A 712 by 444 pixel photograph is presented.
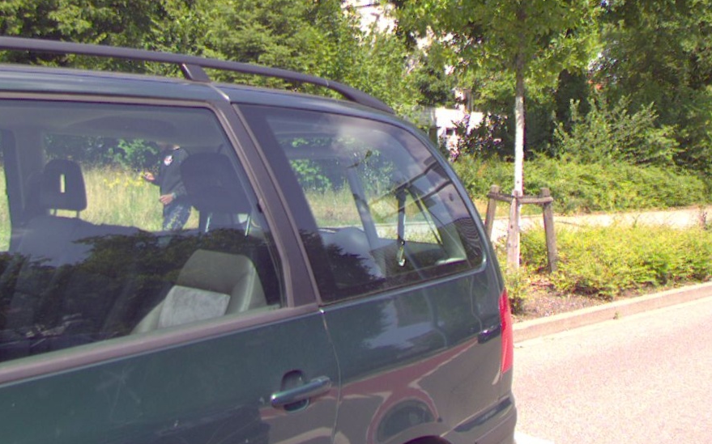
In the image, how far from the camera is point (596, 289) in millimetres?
9275

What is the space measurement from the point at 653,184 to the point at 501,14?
16676 mm

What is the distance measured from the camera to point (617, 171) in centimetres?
2397

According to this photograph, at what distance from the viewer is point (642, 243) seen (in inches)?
410

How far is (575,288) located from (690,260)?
2440 millimetres

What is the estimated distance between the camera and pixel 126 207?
2.07 m

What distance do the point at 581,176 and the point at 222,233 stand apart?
1939cm

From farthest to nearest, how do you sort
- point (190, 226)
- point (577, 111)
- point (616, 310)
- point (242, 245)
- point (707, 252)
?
point (577, 111), point (707, 252), point (616, 310), point (242, 245), point (190, 226)

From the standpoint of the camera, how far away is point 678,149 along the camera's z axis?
84.0ft

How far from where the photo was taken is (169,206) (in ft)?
6.76

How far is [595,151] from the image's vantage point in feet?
76.6

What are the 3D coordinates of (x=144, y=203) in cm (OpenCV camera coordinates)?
(-61, -5, 223)

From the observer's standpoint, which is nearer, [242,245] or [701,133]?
[242,245]

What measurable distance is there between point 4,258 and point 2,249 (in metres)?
0.07

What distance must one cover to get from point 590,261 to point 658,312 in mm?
810

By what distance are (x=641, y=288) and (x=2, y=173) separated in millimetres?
9288

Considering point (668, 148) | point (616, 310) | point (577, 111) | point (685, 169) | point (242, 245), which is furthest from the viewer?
point (685, 169)

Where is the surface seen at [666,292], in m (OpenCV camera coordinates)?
(3.41, 0.73, 9.67)

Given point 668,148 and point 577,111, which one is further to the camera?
point 668,148

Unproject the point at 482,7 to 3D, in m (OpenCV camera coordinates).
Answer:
(1.32, -2.22, 8.73)

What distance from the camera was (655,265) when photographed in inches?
406

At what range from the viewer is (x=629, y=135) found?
25.4 meters

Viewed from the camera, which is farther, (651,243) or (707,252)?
(707,252)
